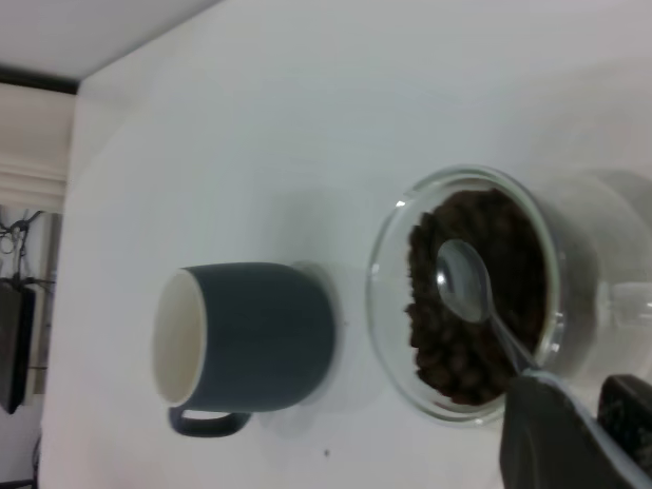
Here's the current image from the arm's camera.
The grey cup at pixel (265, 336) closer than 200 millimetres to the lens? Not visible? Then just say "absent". nope
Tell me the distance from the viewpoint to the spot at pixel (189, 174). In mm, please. roughly 592 millimetres
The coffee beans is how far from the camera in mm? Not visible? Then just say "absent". roughly 228 millimetres
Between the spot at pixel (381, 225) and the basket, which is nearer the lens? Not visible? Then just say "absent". absent
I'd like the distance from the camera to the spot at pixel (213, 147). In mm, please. roughly 556 millimetres
